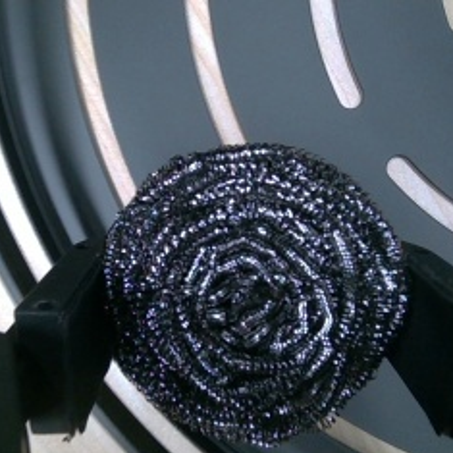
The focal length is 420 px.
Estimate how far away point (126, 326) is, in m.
0.078
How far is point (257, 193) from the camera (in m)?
0.074
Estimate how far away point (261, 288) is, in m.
0.073
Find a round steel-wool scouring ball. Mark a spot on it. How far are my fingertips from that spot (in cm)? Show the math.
Where the fingertips would meet: pixel (236, 255), depth ≈ 11.2 cm
Round steel-wool scouring ball: pixel (257, 282), depth ≈ 7.3 cm
Forward = object depth - fingertip depth = 7.3 - 11.2 = -3.9 cm
Right of the fingertips ≈ 0.0 cm
Down from the fingertips ≈ 0.2 cm
Total distance = √(forward² + right² + down²) = √((-3.9)² + 0.0² + 0.2²) = 3.9 cm
